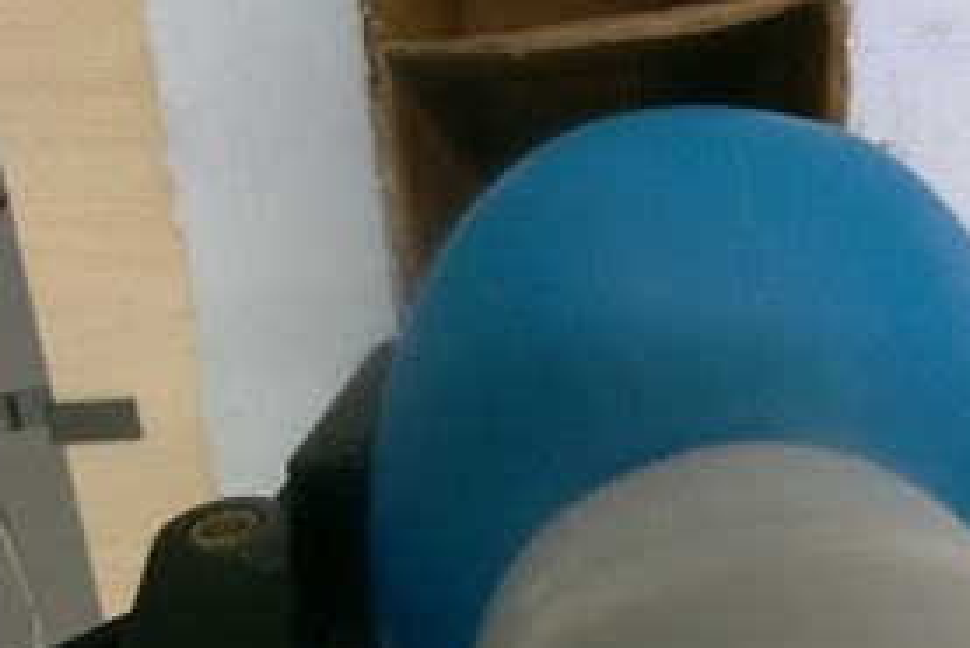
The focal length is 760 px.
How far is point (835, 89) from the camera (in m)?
0.159
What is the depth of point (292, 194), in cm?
33.5
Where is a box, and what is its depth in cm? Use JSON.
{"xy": [499, 1], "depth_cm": 30.7}
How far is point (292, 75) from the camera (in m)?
0.324
